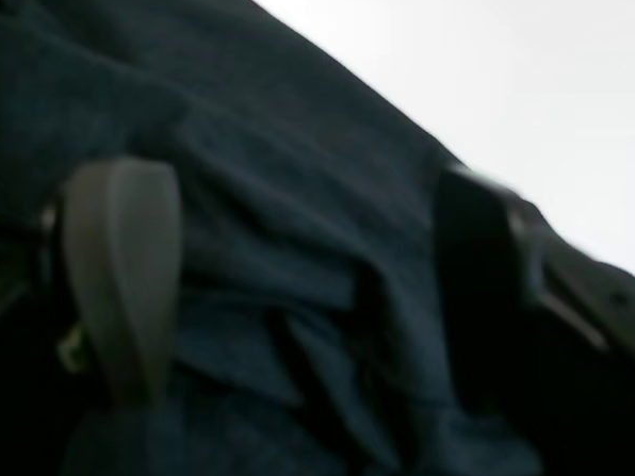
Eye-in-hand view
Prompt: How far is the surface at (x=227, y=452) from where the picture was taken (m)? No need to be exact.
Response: 0.17 metres

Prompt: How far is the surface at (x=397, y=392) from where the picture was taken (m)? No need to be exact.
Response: 0.15 metres

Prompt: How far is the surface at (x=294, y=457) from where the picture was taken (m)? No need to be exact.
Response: 0.17 metres

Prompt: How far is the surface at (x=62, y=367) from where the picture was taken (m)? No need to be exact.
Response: 0.08 metres

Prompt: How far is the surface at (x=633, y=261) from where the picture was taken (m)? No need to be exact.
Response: 0.21 metres

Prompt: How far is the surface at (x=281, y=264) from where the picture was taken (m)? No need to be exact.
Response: 0.15 metres

